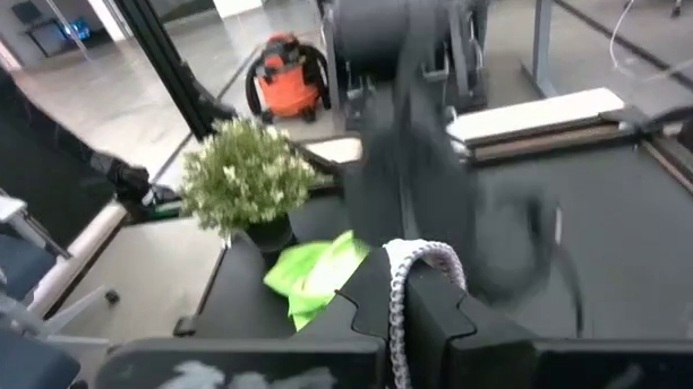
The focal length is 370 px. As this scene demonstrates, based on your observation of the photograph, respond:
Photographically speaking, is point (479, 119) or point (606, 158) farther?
point (479, 119)

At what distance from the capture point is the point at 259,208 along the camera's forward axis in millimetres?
496

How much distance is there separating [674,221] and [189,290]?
1797 millimetres

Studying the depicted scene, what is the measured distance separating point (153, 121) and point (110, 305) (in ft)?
6.75

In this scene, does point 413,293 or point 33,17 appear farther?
point 33,17

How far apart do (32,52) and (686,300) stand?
6508 millimetres

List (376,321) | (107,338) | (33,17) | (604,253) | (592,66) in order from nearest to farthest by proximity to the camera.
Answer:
(376,321)
(604,253)
(107,338)
(592,66)
(33,17)

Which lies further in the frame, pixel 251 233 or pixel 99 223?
pixel 99 223

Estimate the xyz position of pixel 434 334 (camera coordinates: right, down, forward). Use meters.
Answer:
(0.016, 0.025, 0.065)

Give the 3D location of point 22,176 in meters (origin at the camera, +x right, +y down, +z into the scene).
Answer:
(-1.776, -0.096, 2.013)

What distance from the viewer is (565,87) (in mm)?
2288

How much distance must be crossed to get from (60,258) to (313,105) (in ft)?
6.30

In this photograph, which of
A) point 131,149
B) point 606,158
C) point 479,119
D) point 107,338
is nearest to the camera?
point 606,158

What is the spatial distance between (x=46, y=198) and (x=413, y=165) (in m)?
2.65

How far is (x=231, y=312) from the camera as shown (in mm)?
543

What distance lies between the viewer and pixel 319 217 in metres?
0.66

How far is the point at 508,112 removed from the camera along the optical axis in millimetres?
751

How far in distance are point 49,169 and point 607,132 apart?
270.1cm

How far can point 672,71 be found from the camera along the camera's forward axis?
2.13 metres

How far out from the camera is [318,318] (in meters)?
0.06

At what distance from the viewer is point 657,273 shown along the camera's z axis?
0.42 metres

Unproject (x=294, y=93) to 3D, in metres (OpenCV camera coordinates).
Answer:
(-0.387, -0.761, 2.777)

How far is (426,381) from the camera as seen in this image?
71 millimetres
